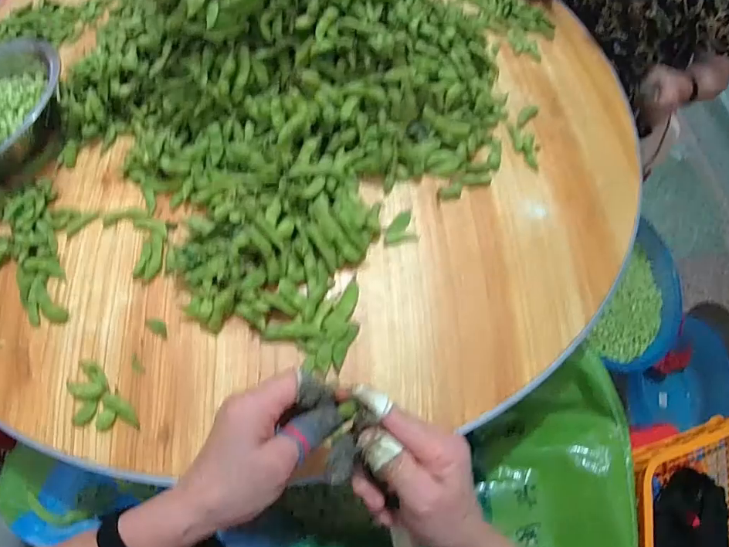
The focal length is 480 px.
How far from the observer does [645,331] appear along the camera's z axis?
885 mm

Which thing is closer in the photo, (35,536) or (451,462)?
(451,462)

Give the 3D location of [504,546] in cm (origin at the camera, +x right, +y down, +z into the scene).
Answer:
(10.7, 18.7, 28.5)

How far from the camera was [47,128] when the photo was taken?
0.454 m

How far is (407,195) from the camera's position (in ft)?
1.602

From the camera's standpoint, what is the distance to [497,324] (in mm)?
440

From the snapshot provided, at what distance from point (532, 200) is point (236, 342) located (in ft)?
1.144

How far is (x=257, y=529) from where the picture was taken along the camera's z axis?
0.398 m

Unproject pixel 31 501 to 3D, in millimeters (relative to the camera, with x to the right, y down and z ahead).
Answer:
(-372, 261, 396)

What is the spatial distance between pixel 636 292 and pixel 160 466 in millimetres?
972

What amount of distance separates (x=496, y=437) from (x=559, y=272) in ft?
0.721

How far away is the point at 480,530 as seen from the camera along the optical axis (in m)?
0.281

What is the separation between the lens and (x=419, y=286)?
0.446 m

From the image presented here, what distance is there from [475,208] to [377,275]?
137 mm

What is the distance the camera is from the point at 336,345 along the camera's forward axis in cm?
40.3

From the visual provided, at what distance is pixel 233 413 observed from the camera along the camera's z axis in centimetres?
27.8

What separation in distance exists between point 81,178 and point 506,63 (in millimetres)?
574

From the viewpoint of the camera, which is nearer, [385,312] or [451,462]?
[451,462]

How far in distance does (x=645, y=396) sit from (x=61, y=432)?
1.311 metres

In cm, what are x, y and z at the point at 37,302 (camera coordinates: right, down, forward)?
(-31.3, 2.3, 37.8)
